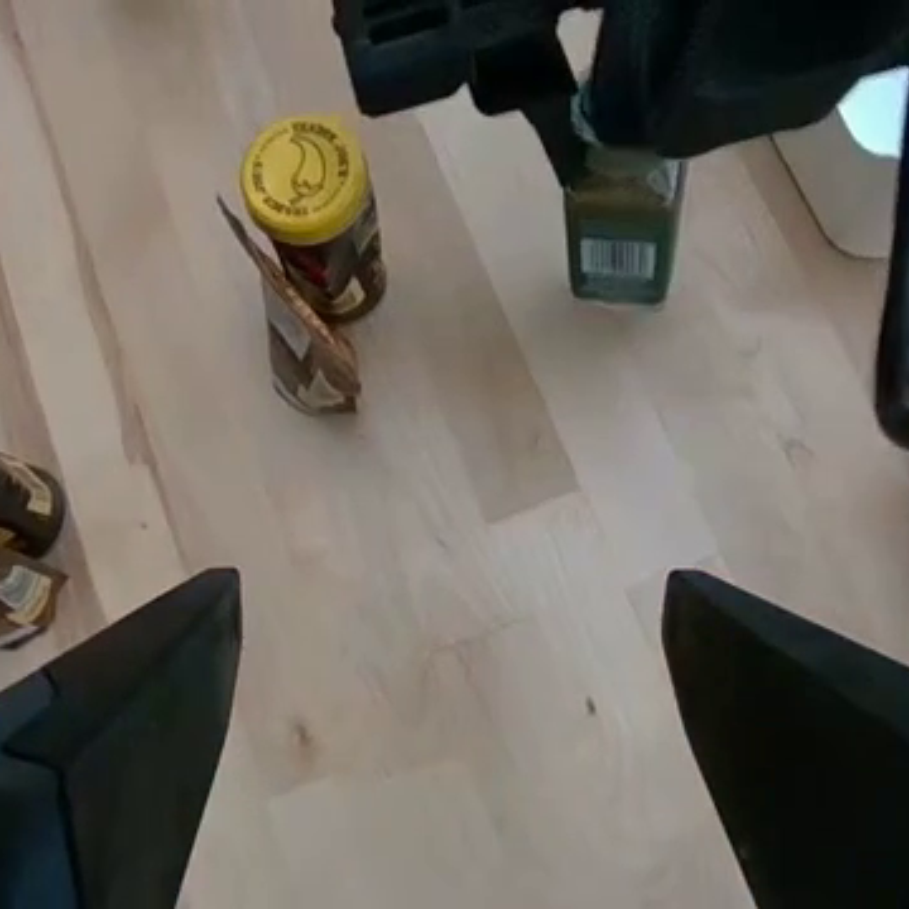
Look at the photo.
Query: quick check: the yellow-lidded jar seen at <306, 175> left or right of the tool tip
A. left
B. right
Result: A
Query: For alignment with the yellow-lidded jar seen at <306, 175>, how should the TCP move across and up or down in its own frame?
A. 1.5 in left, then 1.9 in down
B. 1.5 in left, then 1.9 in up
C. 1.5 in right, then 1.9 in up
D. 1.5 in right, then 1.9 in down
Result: B
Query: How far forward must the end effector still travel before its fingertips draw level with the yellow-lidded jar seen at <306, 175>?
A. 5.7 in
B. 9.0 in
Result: B
